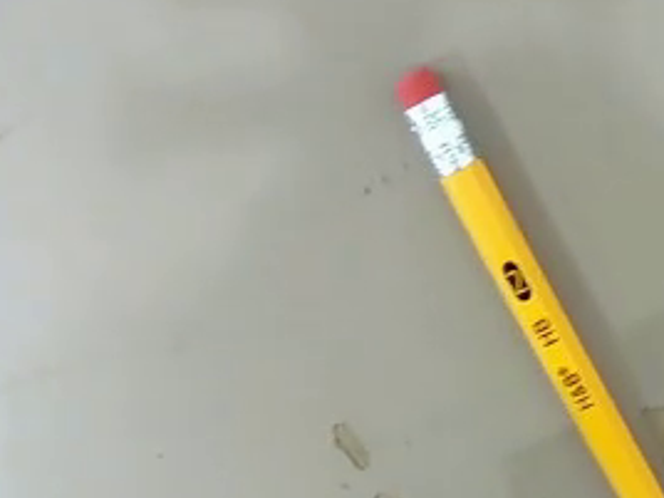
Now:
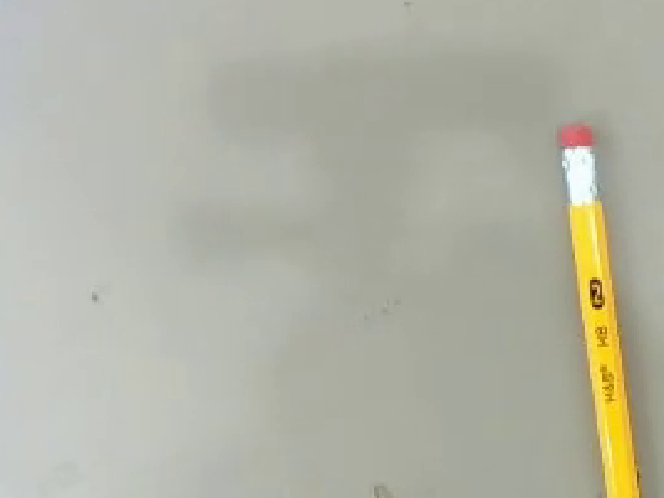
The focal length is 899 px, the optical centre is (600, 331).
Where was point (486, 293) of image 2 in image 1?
[511, 182]
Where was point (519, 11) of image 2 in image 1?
out of view
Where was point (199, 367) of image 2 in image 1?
[117, 250]
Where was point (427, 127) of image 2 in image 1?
out of view
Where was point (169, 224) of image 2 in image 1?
[91, 57]
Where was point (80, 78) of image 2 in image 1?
out of view
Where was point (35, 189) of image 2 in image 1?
out of view
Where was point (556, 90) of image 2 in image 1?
out of view
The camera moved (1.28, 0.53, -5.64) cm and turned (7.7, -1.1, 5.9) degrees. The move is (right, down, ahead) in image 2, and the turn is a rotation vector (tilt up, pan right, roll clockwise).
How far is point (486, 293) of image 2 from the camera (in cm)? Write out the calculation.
In image 1: (511, 182)
Lens distortion: small
Without the rotation = (511, 182) rotated by (-7.7, 1.1, -5.9) degrees = (521, 313)
Parallax in x = 521 - 486 = 35 px
Pixels from centre = 521 - 600 = -79 px
Depth = (focal length * move right - pixels from centre * move ahead) / parallax = (899 * 1.28 - (-79) * (-5.64)) / 35 = (1150.72 - 445.56) / 35 = 705.16 / 35 = 20.1 cm
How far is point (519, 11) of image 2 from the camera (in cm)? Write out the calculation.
In image 1: out of view, so can't triangulate
Estimated depth ~ 19.4 cm
